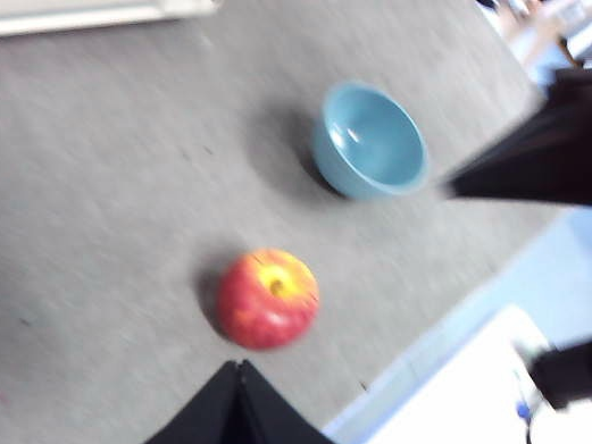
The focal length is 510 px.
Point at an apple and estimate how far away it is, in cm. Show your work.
Location: (268, 298)
Edges: (216, 299), (318, 299)
Span in pixels = 318 - 216 = 102 px
Physical span ≈ 8.3 cm
Depth = focal length * physical span / span in pixels = 510 * 8.3 / 102 = 41.5 cm
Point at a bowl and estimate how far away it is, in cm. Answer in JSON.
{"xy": [373, 139], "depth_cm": 54.5}
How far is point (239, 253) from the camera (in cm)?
43.7
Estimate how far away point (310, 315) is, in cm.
40.4
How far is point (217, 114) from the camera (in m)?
0.486
